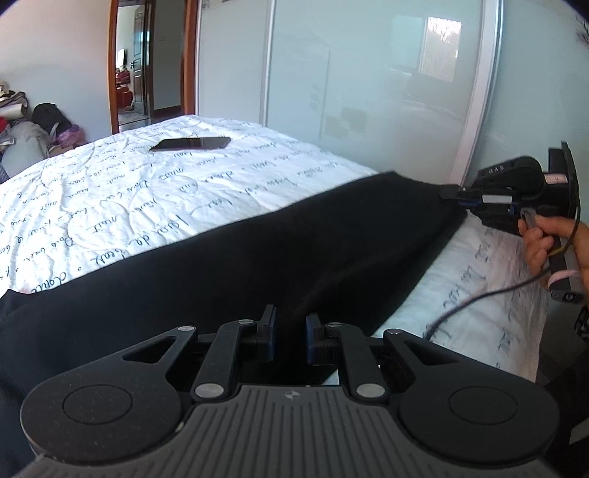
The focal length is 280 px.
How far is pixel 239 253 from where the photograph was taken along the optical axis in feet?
0.740

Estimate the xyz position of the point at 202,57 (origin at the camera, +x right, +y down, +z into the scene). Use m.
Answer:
(-0.485, -1.033, 1.187)

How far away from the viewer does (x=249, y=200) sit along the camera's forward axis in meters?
0.324

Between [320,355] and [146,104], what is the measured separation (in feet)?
14.278

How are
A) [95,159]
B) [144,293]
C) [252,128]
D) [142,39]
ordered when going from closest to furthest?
1. [144,293]
2. [95,159]
3. [252,128]
4. [142,39]

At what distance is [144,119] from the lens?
309.7cm

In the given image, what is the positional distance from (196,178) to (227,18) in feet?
3.667

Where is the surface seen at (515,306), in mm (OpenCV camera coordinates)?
(231, 62, 206)

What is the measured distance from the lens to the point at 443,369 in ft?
0.207

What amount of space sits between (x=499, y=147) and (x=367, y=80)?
0.381m

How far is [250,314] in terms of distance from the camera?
0.179 m

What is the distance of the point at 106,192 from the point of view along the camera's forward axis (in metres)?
0.330

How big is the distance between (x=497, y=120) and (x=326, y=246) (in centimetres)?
54.8

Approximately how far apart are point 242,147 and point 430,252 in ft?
1.192

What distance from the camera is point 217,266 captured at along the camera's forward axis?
0.690ft

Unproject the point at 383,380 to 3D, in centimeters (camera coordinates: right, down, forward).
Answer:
(2.4, 3.5, 6.3)

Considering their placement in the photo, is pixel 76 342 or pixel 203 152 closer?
pixel 76 342

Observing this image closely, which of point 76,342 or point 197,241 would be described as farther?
point 197,241

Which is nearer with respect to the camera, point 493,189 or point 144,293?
point 144,293

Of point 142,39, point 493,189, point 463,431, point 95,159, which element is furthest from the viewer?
point 142,39

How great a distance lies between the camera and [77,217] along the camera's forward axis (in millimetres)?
278

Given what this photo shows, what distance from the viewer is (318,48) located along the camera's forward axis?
0.679 metres

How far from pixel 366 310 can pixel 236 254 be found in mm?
113
